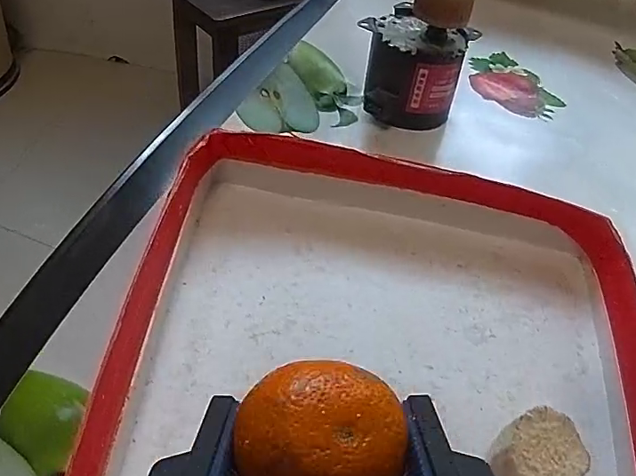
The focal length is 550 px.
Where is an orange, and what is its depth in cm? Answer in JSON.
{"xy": [318, 434], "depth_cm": 9.8}
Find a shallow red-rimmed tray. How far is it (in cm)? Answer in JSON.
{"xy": [491, 298], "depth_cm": 24.0}
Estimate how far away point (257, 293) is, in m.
0.224
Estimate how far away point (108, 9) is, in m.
1.575
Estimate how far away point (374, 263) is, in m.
0.242
